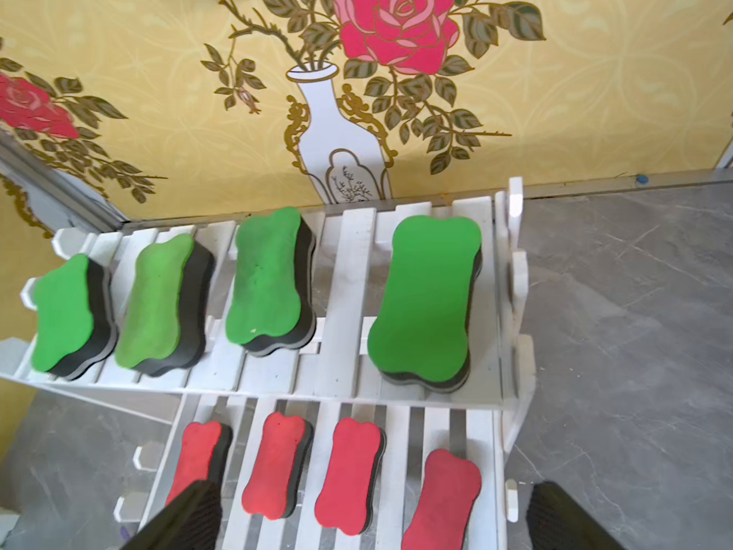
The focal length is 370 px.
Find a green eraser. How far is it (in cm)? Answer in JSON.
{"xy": [419, 332], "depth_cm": 14.8}
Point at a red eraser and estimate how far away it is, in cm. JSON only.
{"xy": [433, 538], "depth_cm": 23.9}
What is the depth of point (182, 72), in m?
0.469
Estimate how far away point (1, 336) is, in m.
0.609
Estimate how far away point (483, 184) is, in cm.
55.9
